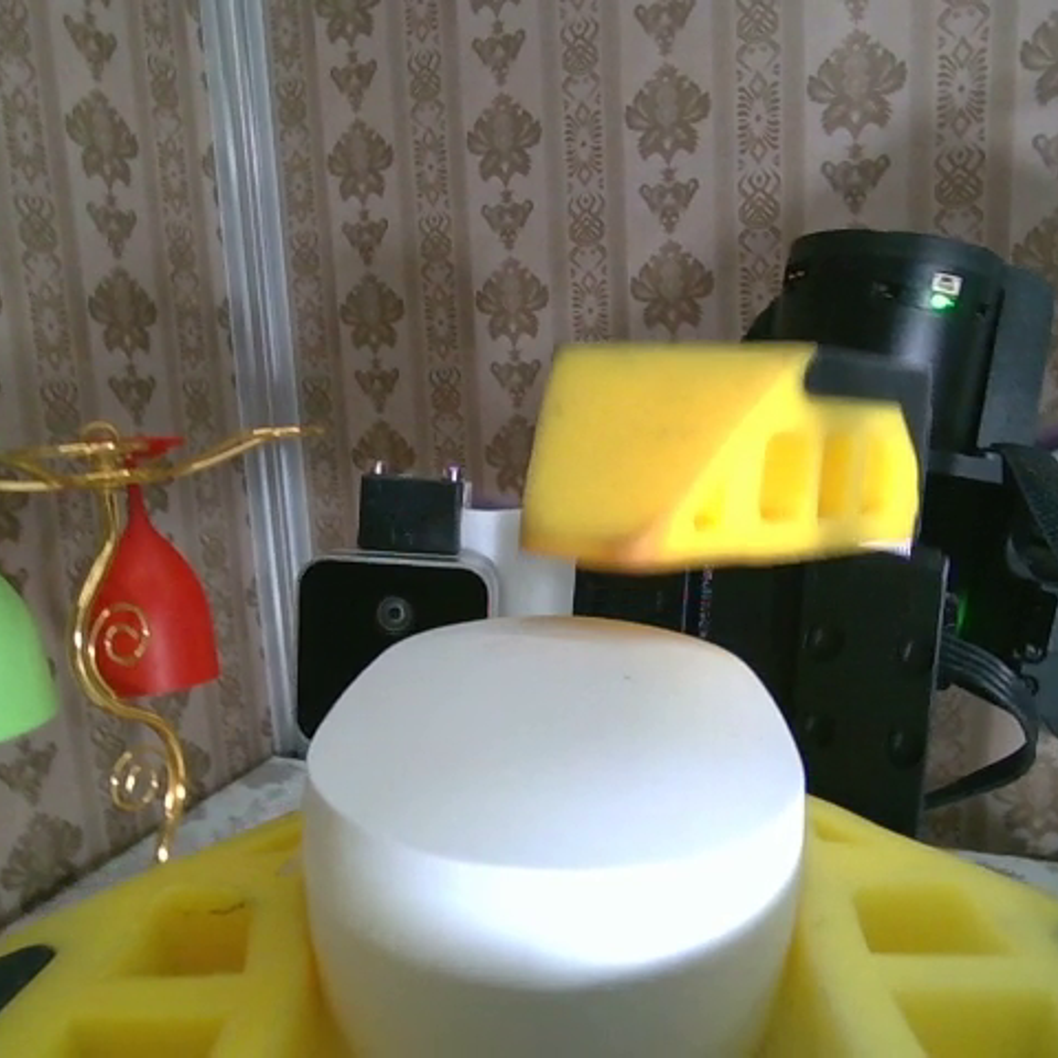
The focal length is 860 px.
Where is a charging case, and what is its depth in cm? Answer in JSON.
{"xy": [552, 849], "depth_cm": 5.2}
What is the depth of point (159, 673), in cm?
55.8
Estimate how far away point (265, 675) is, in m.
0.872
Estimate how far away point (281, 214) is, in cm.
81.6
